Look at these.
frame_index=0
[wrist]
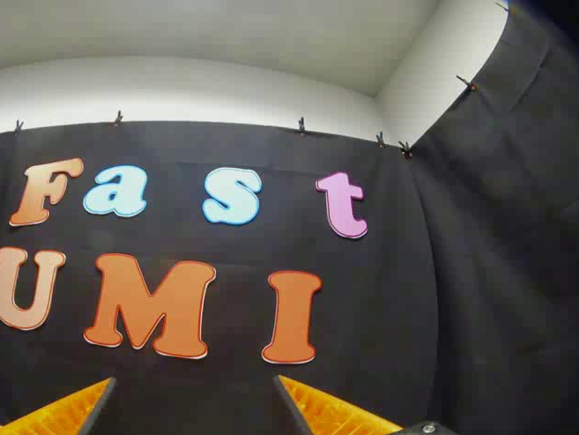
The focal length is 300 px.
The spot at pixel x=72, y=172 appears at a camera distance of 98 cm.
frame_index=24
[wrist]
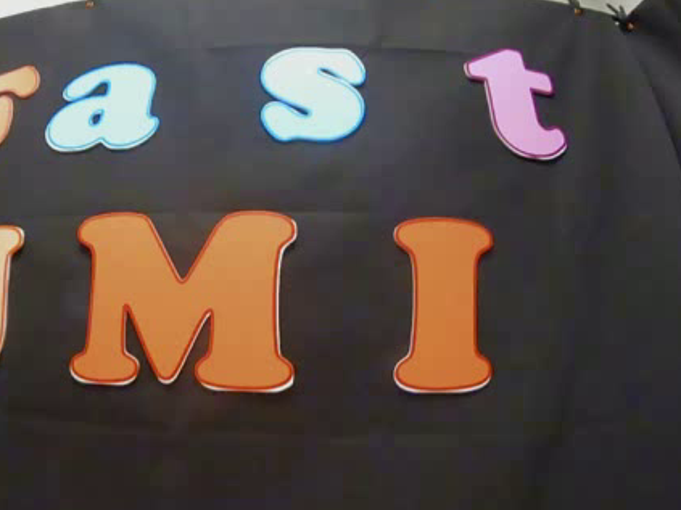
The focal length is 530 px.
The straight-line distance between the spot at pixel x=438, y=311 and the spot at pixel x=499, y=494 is 35 cm.
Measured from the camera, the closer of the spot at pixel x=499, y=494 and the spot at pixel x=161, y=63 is the spot at pixel x=499, y=494.
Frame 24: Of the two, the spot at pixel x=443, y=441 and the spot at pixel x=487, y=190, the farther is the spot at pixel x=487, y=190.
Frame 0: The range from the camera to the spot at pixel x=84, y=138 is 111 cm.
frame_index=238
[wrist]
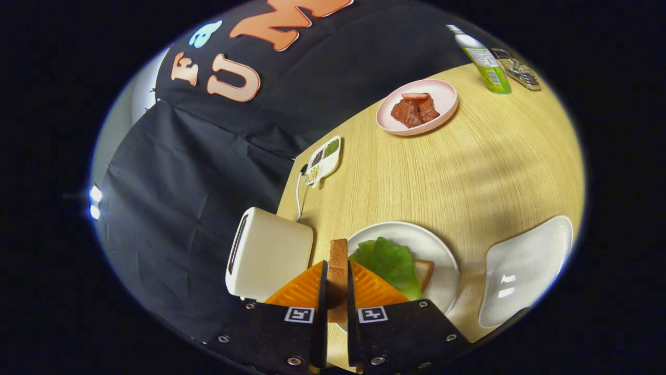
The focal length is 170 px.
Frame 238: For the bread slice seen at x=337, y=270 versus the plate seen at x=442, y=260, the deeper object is the plate.
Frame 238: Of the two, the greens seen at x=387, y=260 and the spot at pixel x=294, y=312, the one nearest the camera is the spot at pixel x=294, y=312.
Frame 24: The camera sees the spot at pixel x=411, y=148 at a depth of 95 cm.
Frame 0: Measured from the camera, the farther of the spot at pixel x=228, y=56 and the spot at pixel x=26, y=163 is the spot at pixel x=228, y=56.
